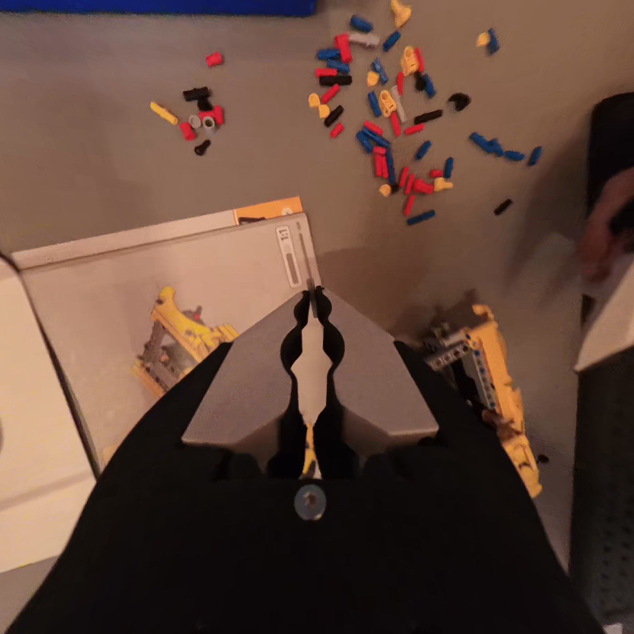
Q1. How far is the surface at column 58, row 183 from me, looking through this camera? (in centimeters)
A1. I'd say 17.0 centimeters.

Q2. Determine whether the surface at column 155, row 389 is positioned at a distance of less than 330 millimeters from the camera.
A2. Yes

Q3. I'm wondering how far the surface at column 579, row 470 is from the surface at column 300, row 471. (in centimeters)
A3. That's roughly 33.3 centimeters.

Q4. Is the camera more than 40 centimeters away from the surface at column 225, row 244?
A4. No

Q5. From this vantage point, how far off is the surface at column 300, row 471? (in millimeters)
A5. The camera is 213 millimeters from the surface at column 300, row 471.

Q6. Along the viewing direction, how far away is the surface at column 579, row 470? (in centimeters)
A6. The depth is 30.6 centimeters.

